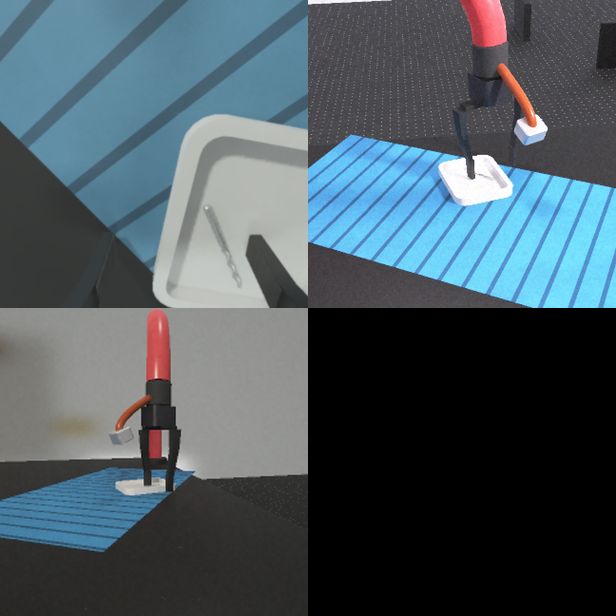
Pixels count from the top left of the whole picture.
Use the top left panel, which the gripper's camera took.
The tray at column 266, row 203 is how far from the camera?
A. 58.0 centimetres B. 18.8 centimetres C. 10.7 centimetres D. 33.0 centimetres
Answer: C. 10.7 centimetres
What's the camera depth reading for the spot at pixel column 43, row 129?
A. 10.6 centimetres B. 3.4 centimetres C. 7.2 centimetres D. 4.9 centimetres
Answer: A. 10.6 centimetres
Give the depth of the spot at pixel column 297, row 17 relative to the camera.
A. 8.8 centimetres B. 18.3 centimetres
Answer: A. 8.8 centimetres
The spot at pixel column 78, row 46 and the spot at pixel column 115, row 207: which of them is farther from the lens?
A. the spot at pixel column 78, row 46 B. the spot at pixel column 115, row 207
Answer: B. the spot at pixel column 115, row 207
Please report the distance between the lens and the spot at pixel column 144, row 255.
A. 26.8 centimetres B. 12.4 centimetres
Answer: B. 12.4 centimetres
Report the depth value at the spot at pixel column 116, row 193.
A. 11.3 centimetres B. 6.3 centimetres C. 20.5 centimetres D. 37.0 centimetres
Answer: A. 11.3 centimetres
